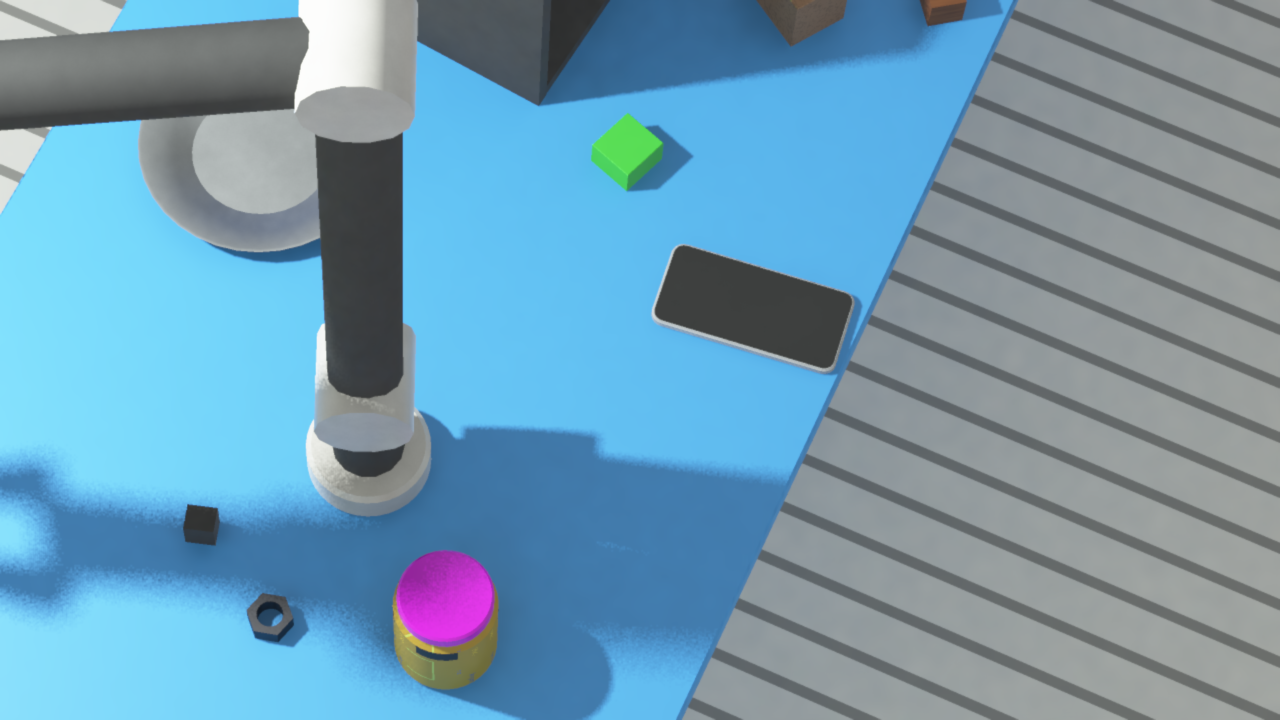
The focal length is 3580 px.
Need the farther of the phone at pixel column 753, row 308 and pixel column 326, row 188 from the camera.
the phone at pixel column 753, row 308
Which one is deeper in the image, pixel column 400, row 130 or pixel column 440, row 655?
pixel column 440, row 655
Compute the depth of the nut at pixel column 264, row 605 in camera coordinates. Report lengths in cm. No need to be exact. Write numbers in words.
two hundred seventy-nine centimetres
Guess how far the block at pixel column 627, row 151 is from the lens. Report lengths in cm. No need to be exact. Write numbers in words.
two hundred ninety-five centimetres
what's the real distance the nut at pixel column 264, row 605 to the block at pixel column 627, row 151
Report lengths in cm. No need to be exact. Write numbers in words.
forty-nine centimetres
